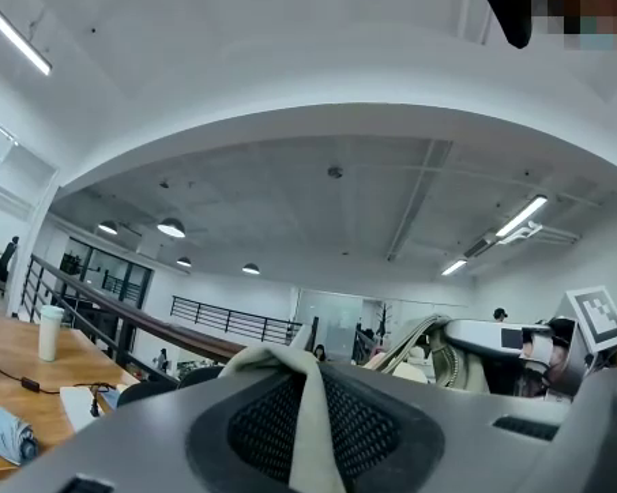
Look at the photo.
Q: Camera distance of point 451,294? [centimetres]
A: Maybe 509.2 centimetres.
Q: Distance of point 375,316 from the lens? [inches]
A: Approximately 214.8 inches.
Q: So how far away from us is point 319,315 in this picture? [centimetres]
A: 581.0 centimetres, roughly.
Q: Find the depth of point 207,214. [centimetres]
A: It's about 482.2 centimetres away.
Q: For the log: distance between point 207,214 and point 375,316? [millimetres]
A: Around 5250 millimetres, point to point.
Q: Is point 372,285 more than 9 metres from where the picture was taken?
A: no
